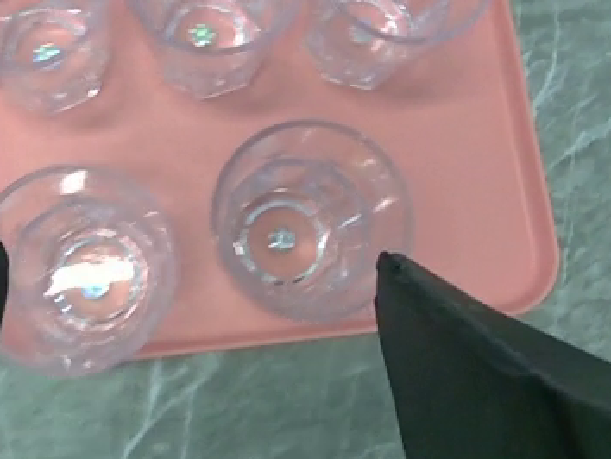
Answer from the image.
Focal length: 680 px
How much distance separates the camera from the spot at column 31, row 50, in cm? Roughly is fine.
approximately 35 centimeters

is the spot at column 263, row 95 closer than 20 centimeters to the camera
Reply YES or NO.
NO

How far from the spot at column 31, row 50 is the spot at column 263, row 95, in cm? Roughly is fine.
approximately 13 centimeters

